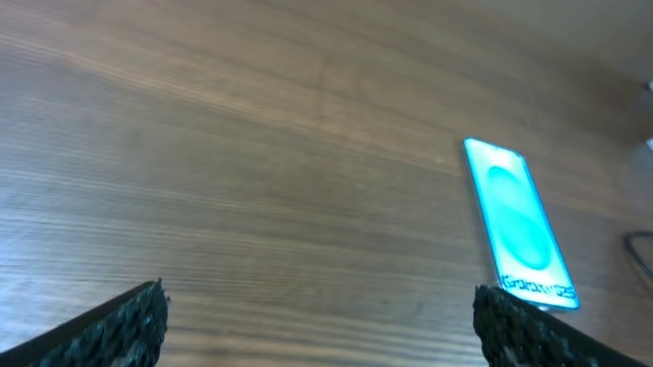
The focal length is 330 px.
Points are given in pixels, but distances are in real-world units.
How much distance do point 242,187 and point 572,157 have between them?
1.261 feet

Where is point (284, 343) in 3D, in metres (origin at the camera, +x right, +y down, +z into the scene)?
(-0.020, 0.076, 0.157)

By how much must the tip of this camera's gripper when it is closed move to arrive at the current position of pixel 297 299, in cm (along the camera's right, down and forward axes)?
(-1.4, 2.6, 7.6)

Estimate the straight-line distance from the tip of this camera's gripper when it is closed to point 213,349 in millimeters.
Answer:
80

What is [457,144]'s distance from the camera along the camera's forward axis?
0.303 metres

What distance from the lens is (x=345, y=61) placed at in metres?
0.306

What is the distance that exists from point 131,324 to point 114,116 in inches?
5.84

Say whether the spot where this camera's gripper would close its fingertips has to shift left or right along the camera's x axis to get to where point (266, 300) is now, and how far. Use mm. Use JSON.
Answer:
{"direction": "left", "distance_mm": 29}

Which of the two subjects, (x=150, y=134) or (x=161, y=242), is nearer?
(x=161, y=242)

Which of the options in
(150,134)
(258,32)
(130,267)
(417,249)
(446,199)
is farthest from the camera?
(258,32)

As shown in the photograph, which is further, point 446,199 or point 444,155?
point 444,155

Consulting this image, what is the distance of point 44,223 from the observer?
0.146 m

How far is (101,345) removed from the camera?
6.9 cm

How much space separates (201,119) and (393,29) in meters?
0.270

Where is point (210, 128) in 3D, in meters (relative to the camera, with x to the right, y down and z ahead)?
(-0.073, -0.035, 0.207)

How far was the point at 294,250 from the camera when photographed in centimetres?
18.5

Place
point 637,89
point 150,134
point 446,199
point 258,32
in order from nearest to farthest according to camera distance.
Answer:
point 150,134 < point 446,199 < point 258,32 < point 637,89

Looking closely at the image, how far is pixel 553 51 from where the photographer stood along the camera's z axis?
1.856 feet

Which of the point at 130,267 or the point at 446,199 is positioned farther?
the point at 446,199

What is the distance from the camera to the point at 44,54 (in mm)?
191

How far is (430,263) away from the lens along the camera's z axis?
0.710ft

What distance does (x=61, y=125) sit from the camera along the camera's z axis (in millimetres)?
172

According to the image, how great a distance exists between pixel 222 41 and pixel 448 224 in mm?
221

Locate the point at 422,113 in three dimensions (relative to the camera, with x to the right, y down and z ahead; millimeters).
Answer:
(89, -66, 307)

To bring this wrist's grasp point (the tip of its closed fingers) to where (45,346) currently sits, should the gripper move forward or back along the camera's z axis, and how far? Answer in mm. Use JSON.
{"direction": "back", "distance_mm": 36}

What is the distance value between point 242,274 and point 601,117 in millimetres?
571

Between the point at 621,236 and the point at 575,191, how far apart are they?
0.059 metres
